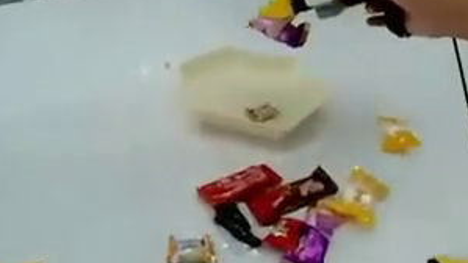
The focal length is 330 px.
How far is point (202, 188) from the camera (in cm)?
31.4
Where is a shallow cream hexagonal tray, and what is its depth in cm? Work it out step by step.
Location: (226, 80)
Endpoints: (182, 82), (321, 105)
Size in pixels = √((321 - 182)² + (105 - 82)²) = 141 px
Actual size ≈ 19.9 cm
Distance = focal length · actual size / size in pixels = 330 · 19.9 / 141 = 46.6 cm
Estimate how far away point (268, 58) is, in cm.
53.5
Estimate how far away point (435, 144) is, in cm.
42.1
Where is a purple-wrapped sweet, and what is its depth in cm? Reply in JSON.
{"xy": [306, 260], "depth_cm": 25.5}
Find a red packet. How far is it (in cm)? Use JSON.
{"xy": [240, 185], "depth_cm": 32.1}
